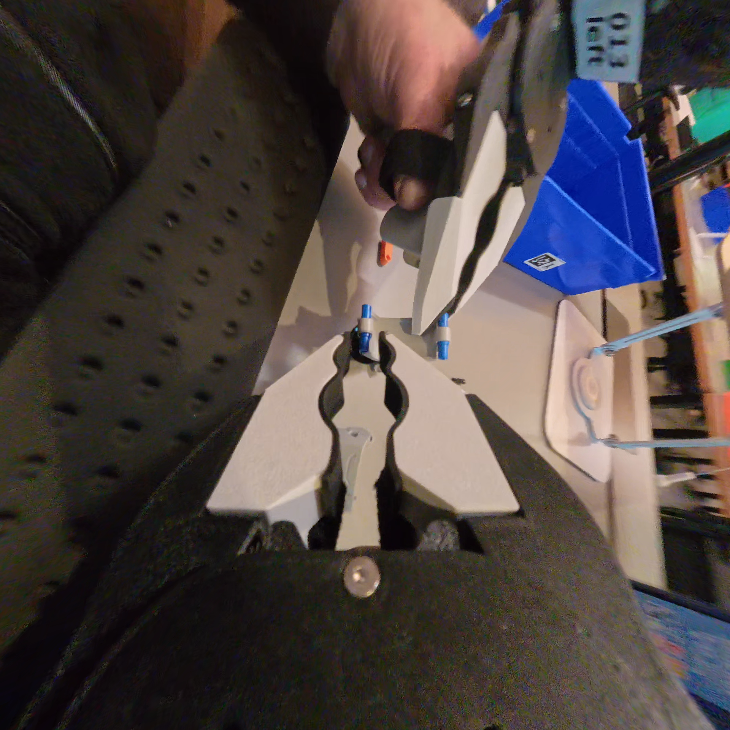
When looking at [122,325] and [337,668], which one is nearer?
[337,668]

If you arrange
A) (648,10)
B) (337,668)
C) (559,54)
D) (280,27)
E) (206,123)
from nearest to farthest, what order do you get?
1. (337,668)
2. (648,10)
3. (559,54)
4. (206,123)
5. (280,27)

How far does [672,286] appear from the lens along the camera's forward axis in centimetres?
161.2

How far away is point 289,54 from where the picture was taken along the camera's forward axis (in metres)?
0.224

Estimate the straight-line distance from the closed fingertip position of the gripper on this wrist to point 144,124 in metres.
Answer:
0.154

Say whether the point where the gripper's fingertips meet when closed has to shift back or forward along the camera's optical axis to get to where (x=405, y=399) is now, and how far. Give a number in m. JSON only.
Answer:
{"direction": "back", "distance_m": 0.059}

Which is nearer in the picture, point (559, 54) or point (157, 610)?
point (157, 610)

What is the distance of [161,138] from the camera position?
16.9cm

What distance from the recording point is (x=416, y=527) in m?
0.075

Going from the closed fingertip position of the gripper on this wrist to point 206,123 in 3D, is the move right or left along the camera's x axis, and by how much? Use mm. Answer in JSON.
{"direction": "left", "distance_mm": 95}

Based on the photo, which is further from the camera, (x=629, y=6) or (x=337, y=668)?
(x=629, y=6)

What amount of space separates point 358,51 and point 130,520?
276mm

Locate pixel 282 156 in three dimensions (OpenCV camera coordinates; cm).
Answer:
(-5.6, -14.2, 20.8)

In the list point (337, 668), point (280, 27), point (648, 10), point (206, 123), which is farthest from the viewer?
point (280, 27)

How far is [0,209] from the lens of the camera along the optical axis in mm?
91

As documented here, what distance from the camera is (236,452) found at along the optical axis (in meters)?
0.075

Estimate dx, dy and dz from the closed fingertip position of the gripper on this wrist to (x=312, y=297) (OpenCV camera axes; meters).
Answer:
(-0.040, -0.035, 0.075)

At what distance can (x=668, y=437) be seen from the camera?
5.168 ft

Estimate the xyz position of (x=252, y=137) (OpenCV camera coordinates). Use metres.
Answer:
(-0.073, -0.147, 0.198)

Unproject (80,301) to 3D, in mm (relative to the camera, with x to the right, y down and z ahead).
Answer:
(-130, -29, 140)

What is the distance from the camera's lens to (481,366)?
32.3 centimetres

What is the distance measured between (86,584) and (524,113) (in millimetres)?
283

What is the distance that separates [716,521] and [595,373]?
1.201 metres

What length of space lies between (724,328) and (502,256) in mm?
2203

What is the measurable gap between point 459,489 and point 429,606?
26 millimetres

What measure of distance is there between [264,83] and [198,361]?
197 mm

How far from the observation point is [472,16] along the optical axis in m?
0.389
